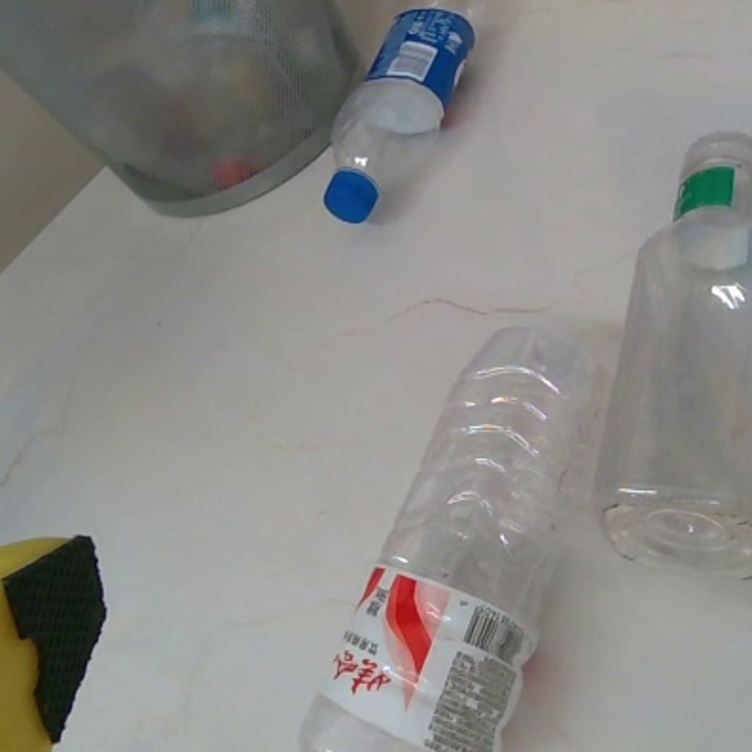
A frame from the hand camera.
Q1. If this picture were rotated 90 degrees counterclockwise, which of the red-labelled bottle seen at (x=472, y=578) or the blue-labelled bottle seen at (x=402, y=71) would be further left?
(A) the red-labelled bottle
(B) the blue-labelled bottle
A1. (B)

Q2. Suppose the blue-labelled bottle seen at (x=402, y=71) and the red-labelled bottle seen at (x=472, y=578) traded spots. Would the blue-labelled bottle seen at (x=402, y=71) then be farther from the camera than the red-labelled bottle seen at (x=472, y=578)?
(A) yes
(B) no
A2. (B)

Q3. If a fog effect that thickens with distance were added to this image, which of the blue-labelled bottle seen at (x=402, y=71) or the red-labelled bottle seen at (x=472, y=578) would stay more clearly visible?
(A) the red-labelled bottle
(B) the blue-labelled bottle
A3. (A)

